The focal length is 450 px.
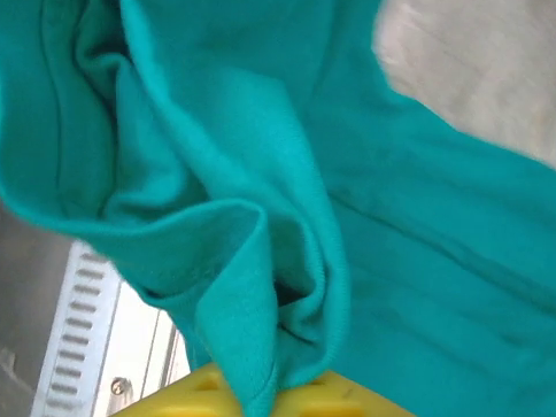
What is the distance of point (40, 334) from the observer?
291mm

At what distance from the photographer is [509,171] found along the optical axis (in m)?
0.32

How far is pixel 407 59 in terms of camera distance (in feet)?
1.12

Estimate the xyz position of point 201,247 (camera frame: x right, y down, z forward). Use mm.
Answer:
(-13, 7, 77)

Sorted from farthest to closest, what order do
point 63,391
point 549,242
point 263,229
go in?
point 549,242 > point 63,391 > point 263,229

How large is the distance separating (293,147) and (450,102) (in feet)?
0.96

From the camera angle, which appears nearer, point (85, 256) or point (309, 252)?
point (309, 252)

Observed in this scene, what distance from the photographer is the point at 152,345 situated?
295 millimetres

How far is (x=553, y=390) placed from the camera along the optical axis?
0.30 metres

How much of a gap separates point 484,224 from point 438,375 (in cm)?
10.7

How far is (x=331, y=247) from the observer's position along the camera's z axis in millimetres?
78

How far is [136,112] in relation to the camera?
0.254 ft

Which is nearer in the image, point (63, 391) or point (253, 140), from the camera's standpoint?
point (253, 140)

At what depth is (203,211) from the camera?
0.235 ft

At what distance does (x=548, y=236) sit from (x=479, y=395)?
0.12 meters

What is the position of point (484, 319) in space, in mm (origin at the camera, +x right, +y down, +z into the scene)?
(139, 75, 309)

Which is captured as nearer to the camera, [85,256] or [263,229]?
[263,229]

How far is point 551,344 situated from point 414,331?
0.09 metres

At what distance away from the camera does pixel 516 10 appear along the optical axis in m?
0.35

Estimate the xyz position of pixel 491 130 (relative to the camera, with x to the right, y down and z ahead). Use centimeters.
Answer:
(15.5, -5.7, 33.7)

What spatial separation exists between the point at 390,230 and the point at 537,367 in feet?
0.43

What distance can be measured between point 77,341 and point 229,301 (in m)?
0.27

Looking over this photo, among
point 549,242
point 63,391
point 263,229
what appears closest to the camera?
point 263,229
